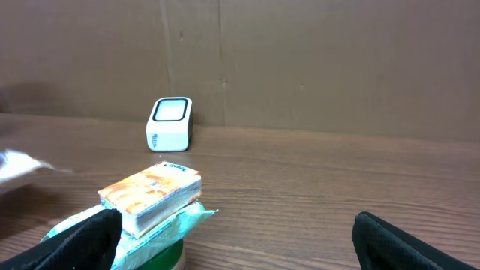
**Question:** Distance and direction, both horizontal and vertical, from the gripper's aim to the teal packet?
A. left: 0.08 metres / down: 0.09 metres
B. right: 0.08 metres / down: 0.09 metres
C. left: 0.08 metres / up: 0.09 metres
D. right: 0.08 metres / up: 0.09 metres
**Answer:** A

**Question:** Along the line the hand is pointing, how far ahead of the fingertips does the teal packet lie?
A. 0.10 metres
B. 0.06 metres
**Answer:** B

